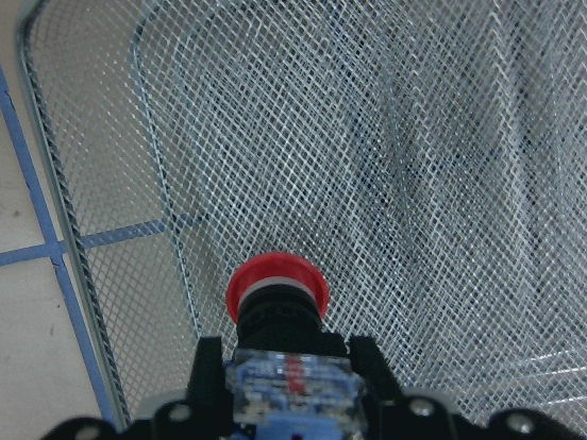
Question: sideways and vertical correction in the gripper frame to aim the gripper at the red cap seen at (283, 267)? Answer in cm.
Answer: right by 0.2 cm, up by 2.4 cm

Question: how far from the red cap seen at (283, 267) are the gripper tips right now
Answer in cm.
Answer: about 4.6 cm

